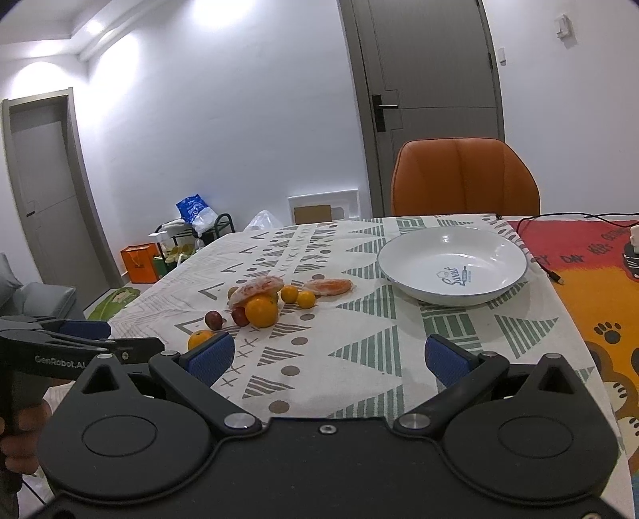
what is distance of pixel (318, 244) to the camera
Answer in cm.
Around 57.5 centimeters
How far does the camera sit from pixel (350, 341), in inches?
Around 12.4 inches
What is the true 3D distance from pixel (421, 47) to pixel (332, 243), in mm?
Around 1568 millimeters
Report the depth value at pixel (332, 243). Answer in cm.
Around 56.2 centimeters
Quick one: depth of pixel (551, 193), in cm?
Around 105.7 centimeters
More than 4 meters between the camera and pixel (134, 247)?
No
